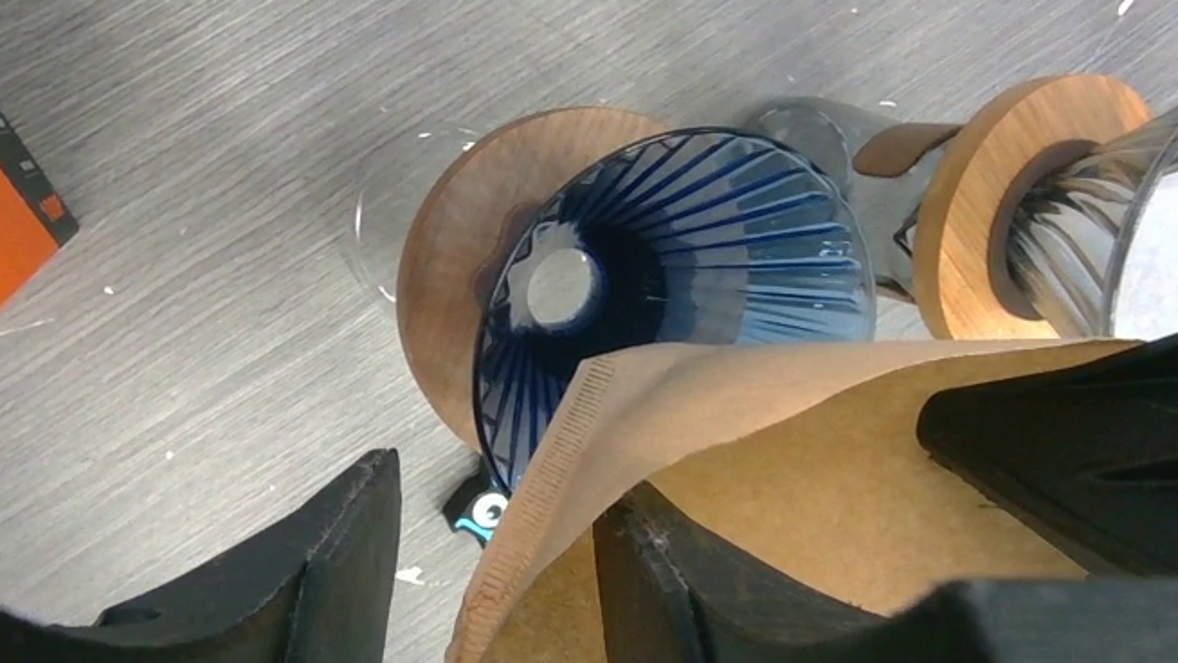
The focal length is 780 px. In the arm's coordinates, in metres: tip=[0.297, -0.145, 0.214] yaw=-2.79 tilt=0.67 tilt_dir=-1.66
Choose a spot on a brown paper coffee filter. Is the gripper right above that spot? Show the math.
Brown paper coffee filter: at (757, 474)
Going straight down, the gripper lands at: (427, 383)
Error right in the picture ~ 0.049 m
Error up in the picture ~ -0.003 m
Picture right, in the arm's axes = (cos(yaw), sin(yaw)) = (cos(-2.79), sin(-2.79)) = (-0.939, -0.344)
Picture up, in the arm's axes = (-sin(yaw), cos(yaw)) = (0.344, -0.939)
Move = error right * picture right + error up * picture up = 0.049 * (-0.939, -0.344) + (-0.003) * (0.344, -0.939) = (-0.047, -0.014) m
New position = tip + move = (0.297, -0.145) + (-0.047, -0.014) = (0.250, -0.159) m
Distance to move = sqrt((-0.047)**2 + (-0.014)**2) = 0.049 m
Lined up (within 0.02 m)? 0.049 >= 0.02, so no
